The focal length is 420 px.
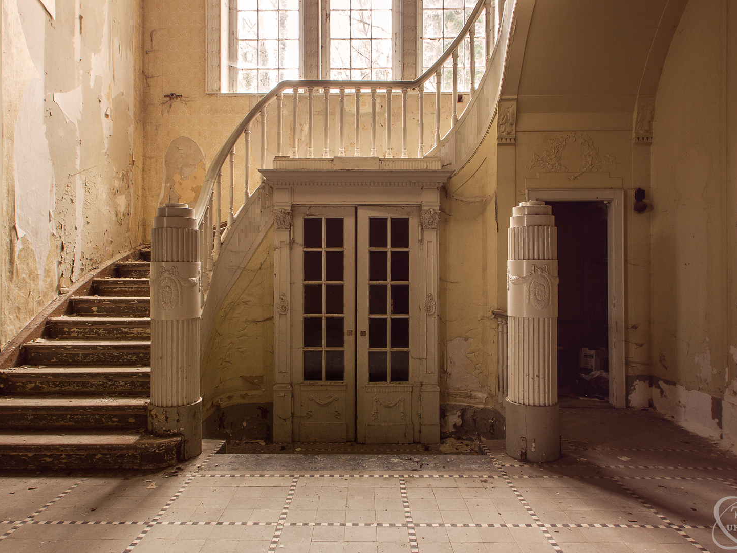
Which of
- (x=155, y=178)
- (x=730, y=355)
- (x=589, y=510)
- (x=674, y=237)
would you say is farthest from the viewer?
(x=155, y=178)

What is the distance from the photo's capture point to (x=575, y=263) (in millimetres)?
5889

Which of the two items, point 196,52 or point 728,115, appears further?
point 196,52

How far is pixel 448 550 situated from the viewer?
2.10 meters

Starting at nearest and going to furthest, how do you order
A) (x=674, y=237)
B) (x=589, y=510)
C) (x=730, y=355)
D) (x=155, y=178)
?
(x=589, y=510) → (x=730, y=355) → (x=674, y=237) → (x=155, y=178)

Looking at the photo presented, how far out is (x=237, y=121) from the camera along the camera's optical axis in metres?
6.28

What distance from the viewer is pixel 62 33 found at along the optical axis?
171 inches

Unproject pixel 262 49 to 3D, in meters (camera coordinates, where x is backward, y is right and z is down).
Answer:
(-6.66, -1.68, -3.59)

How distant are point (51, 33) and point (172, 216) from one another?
2.90 metres

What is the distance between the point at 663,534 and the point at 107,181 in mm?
6226

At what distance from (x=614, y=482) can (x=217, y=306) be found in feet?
12.1

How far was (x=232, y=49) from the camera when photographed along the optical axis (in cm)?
657

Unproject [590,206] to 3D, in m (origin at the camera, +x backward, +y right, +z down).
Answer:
(-5.32, 2.78, -0.87)

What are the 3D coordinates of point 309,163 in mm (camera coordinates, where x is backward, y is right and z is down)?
(-4310, -607, -1153)

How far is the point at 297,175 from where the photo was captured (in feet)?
13.9

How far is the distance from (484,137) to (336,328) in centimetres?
250

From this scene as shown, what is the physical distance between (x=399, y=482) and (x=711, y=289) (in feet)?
9.93

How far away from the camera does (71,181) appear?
14.8 ft

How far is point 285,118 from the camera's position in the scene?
6.09 metres

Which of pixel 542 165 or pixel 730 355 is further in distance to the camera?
pixel 542 165

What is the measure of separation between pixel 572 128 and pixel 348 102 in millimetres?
3232

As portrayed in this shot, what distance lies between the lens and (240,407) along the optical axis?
4.43 metres

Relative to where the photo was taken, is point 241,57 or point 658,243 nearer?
point 658,243
